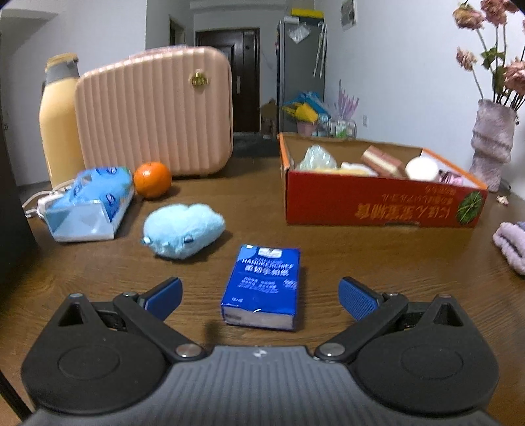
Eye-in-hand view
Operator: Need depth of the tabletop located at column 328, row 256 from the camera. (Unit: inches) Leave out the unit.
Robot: 9.6
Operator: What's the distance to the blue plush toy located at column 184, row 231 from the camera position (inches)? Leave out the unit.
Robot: 8.9
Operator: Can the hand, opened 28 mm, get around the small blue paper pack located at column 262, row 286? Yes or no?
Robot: No.
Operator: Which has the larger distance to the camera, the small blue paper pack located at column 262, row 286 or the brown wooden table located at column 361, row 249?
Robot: brown wooden table
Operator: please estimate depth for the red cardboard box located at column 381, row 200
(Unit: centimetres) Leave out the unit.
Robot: 27.0
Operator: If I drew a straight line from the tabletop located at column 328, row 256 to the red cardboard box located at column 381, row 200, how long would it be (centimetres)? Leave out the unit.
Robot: 9.9
